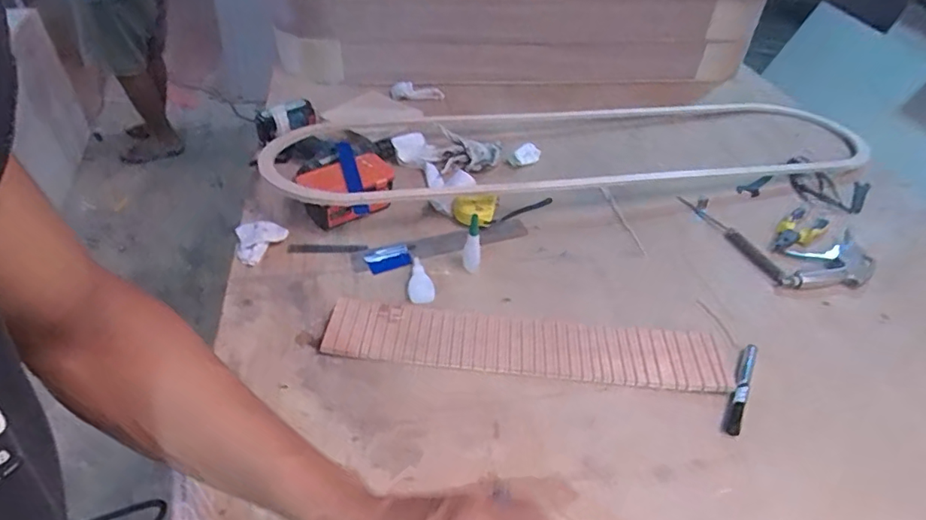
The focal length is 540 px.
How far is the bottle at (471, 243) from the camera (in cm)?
79.4
